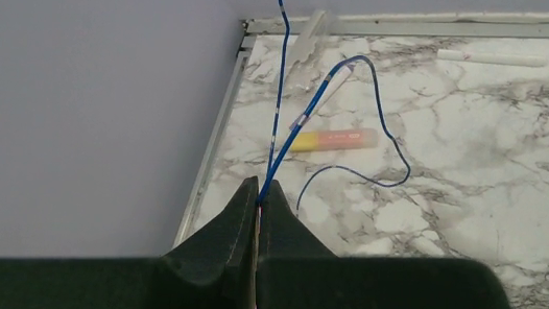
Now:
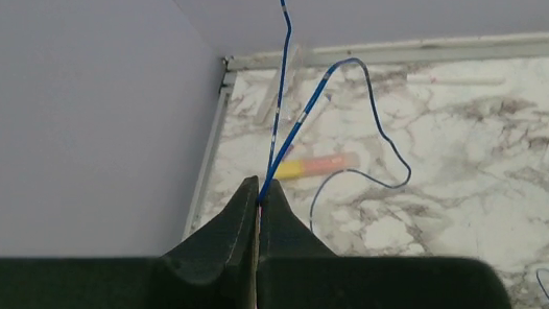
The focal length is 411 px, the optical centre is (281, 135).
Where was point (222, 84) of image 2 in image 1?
[240, 47]
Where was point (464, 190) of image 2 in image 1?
[490, 178]
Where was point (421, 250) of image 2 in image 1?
[435, 237]
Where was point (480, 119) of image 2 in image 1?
[515, 103]
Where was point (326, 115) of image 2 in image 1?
[347, 86]
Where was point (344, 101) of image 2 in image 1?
[368, 74]
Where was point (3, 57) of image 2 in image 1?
out of view
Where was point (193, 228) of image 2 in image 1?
[199, 196]
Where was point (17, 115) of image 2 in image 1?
[17, 61]
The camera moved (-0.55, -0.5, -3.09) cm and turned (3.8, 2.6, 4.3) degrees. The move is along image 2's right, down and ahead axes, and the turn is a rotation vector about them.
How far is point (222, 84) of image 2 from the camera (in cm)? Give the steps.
Match in image 1: (240, 47)
Lens distortion: small
Without the rotation = (240, 47) rotated by (-3.8, -2.6, -4.3) degrees = (216, 79)
Parallax in x = 216 - 222 = -6 px, too small to triangulate
Depth by eye: about 72.8 cm
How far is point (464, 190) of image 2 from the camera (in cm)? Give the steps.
Match in image 1: (490, 178)
Lens distortion: small
Without the rotation = (490, 178) rotated by (-3.8, -2.6, -4.3) degrees = (472, 190)
Parallax in x = 472 - 464 = 8 px, too small to triangulate
Depth by eye: about 49.1 cm
